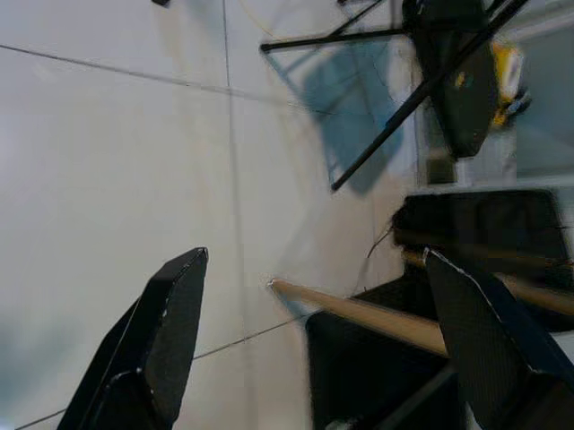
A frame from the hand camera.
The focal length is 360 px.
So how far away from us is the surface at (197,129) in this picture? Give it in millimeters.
I'd say 846 mm.
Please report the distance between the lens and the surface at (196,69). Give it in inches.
About 33.2 in from the camera.
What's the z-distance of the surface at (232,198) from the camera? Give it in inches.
That's 35.9 in.
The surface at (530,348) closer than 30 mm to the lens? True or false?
false
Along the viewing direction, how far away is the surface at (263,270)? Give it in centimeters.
Estimated at 97.0 cm.
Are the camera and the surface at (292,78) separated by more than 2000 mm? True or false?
false
